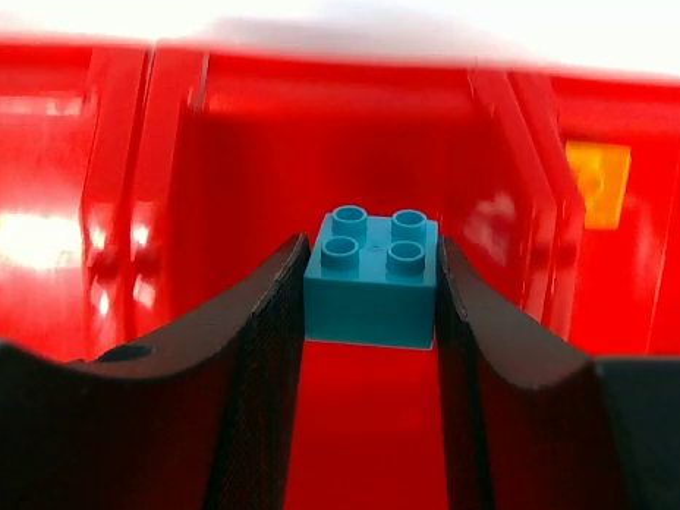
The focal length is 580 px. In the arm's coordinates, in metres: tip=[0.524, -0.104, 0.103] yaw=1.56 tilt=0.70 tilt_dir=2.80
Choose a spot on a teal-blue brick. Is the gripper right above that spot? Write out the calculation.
Teal-blue brick: pixel (370, 286)
Where the gripper would land: (372, 244)
Gap right in the picture ≈ -0.006 m
Gap up in the picture ≈ -0.001 m
Picture right, in the arm's axes = (cos(yaw), sin(yaw)) = (cos(1.56), sin(1.56)) = (0.011, 1.000)
Picture up, in the arm's axes = (-sin(yaw), cos(yaw)) = (-1.000, 0.011)
Move = gap right × picture right + gap up × picture up = -0.006 × (0.011, 1.000) + (-0.001) × (-1.000, 0.011) = (0.001, -0.006) m
Goal = tip + move = (0.524, -0.104) + (0.001, -0.006) = (0.525, -0.110) m
Length of the move = √(0.001² + (-0.006)²) = 0.006 m
Lined up (within 0.02 m)? 0.006 < 0.02, so yes
